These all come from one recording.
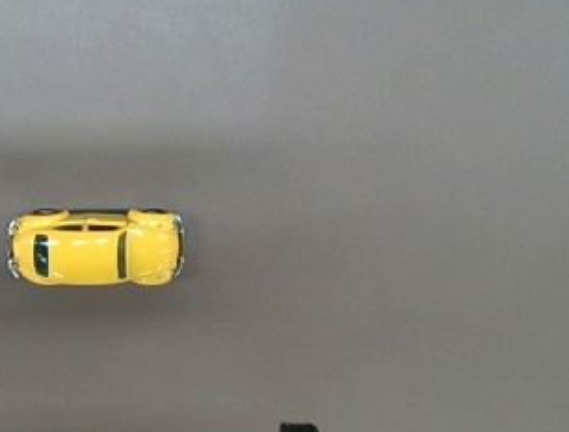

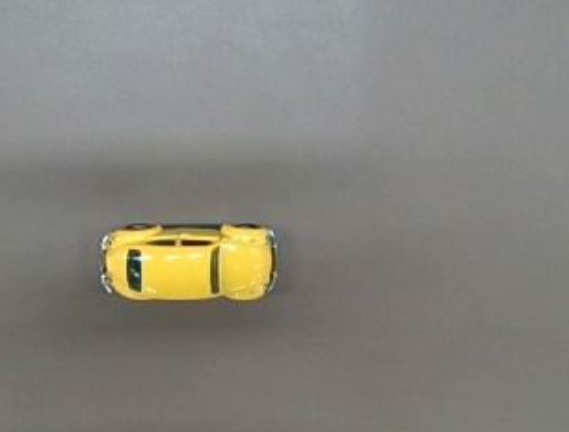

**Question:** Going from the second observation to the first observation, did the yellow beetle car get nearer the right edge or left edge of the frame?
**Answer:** left edge

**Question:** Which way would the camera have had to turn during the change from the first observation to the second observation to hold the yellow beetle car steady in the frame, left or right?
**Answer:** right

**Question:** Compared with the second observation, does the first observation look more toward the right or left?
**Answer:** right

